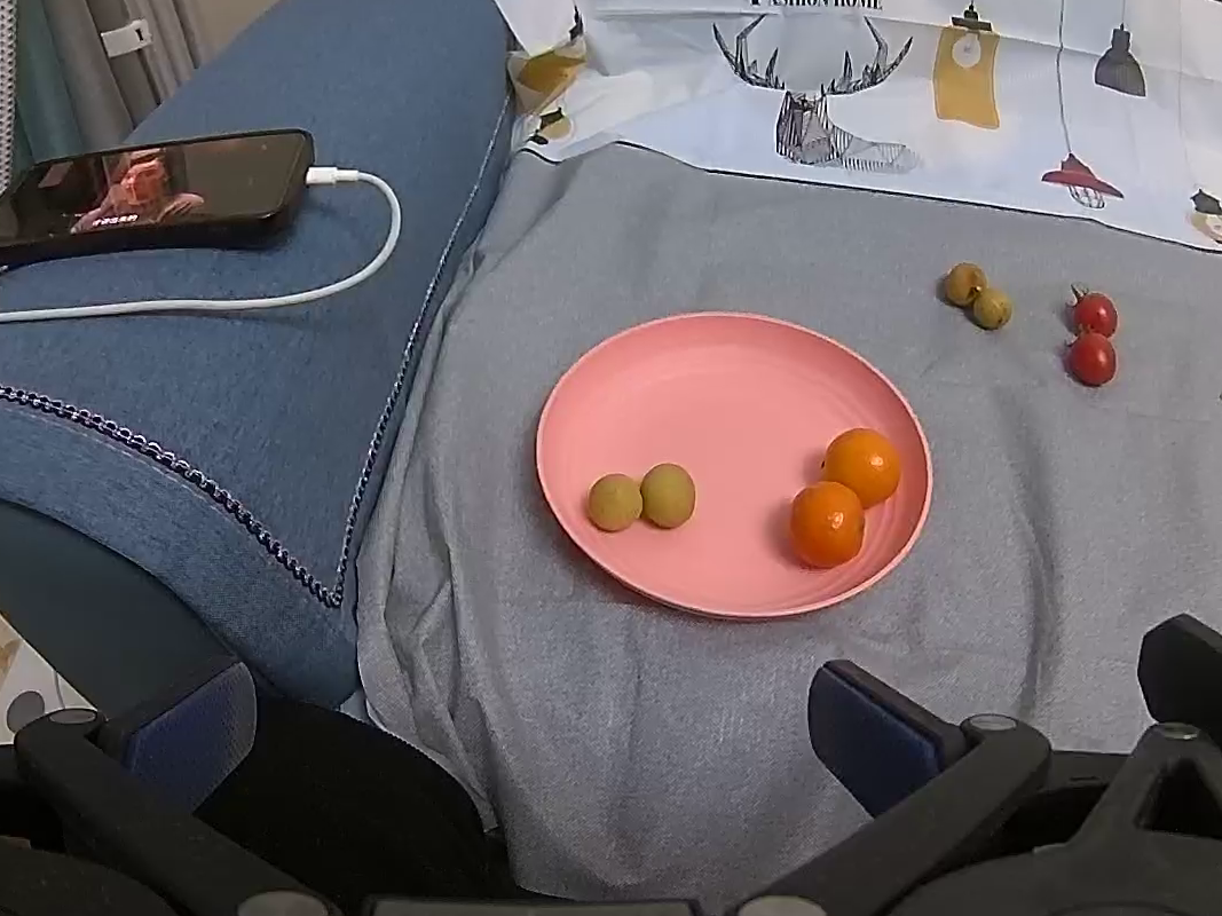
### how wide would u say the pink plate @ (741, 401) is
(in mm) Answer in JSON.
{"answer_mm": 199}

